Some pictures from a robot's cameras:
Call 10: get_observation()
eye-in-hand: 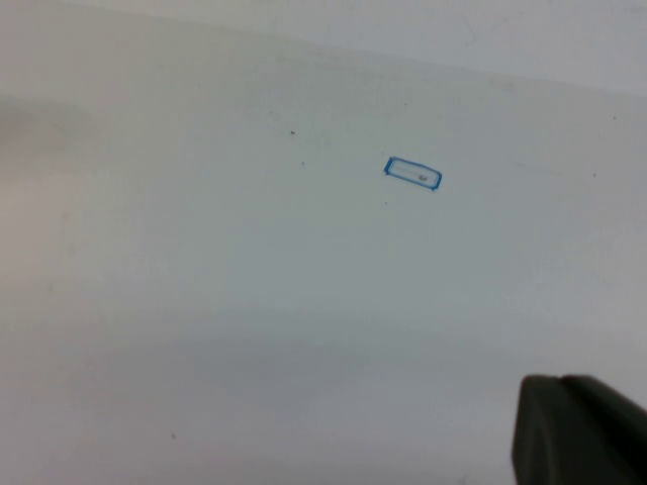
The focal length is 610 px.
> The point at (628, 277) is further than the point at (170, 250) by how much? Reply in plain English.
57 mm farther.
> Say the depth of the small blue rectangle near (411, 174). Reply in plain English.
414 mm or so.
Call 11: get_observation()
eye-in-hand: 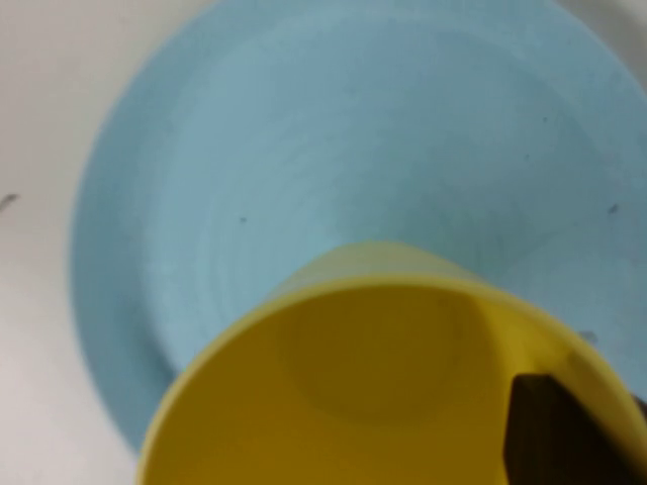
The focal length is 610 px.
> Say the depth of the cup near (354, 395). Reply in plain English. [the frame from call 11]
Approximately 207 mm.
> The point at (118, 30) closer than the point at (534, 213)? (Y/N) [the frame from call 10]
N
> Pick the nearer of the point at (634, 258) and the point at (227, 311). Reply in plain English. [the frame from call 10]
The closer one is the point at (227, 311).
